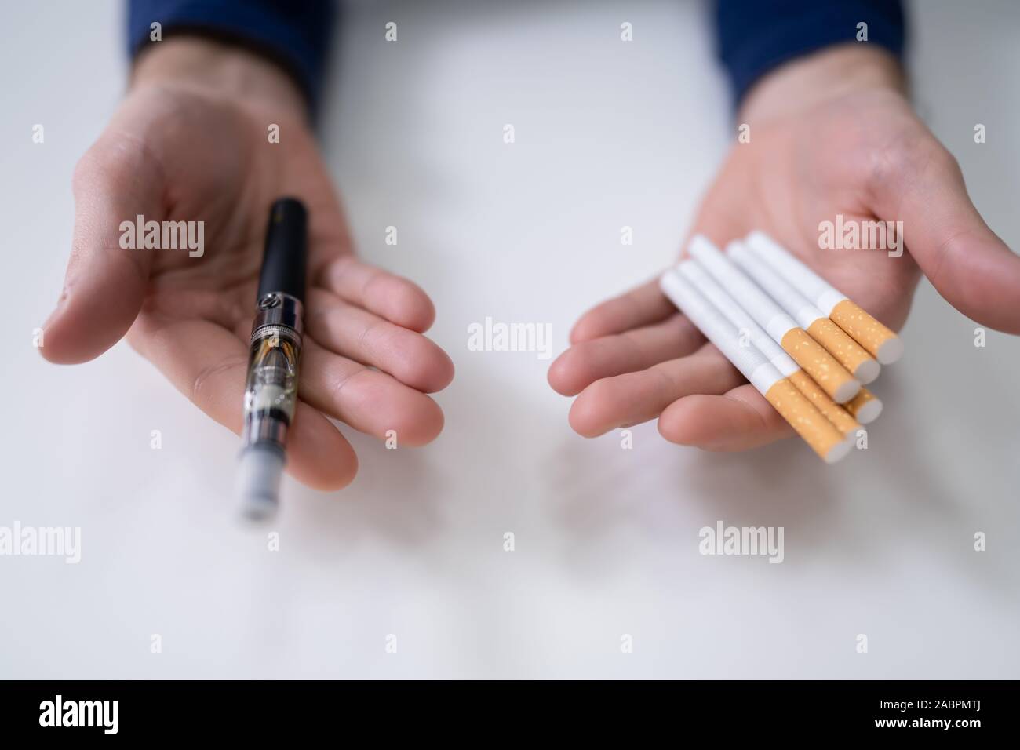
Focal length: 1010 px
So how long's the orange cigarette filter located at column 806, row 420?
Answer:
About 27 millimetres, I think.
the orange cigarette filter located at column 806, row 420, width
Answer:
It measures about 8 millimetres.
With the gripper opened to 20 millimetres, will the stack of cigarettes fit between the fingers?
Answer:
No
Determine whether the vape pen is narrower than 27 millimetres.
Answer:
Yes
